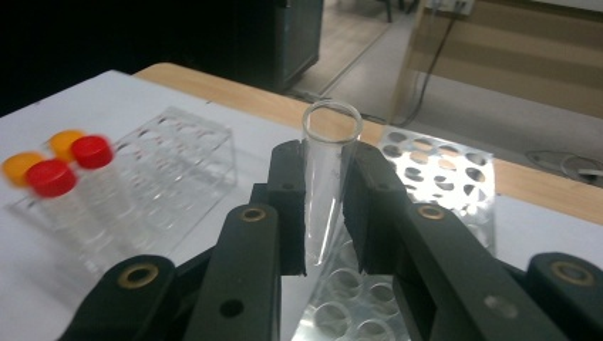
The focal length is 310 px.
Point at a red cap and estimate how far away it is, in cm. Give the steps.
Location: (51, 176)
Edges: (42, 160), (59, 195)
Span in the image = √((59 − 42)² + (195 − 160)²) = 39 px
Real span ≈ 2.1 cm
Distance from the camera = focal length × real span ÷ span in the image = 310 × 2.1 ÷ 39 = 16.7 cm
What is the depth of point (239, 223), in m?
0.07
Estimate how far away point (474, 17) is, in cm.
119.4
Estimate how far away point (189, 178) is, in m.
0.29
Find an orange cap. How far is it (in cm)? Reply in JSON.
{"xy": [19, 162], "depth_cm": 17.3}
